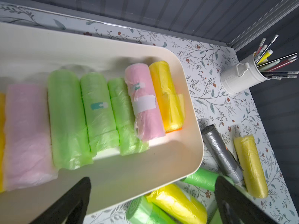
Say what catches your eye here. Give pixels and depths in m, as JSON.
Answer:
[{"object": "yellow-orange roll", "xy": [166, 92], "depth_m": 0.240}, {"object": "shallow cream-white plastic storage box", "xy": [147, 166], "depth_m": 0.256}, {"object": "dull yellow roll", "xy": [250, 166], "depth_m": 0.349}]

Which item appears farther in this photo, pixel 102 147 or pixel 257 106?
pixel 257 106

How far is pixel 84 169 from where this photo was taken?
22.5cm

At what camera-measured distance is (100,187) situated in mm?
209

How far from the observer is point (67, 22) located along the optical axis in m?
0.288

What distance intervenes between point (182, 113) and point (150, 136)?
0.082 metres

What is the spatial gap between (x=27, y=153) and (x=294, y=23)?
78.9 centimetres

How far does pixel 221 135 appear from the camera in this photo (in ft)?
1.281

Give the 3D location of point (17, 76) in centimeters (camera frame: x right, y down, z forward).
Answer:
(-22.8, -5.8, 22.1)

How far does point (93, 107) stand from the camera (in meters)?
0.214

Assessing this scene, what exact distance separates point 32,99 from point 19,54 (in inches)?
3.71

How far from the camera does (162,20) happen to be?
1.336 feet

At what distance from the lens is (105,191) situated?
19.5cm

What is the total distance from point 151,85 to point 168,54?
0.352 feet

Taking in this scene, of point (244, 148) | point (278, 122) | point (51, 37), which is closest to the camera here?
point (51, 37)

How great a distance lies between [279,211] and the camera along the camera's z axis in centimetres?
40.3

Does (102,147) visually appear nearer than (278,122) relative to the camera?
Yes

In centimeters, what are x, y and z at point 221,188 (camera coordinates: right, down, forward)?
(4.9, 4.9, 8.5)
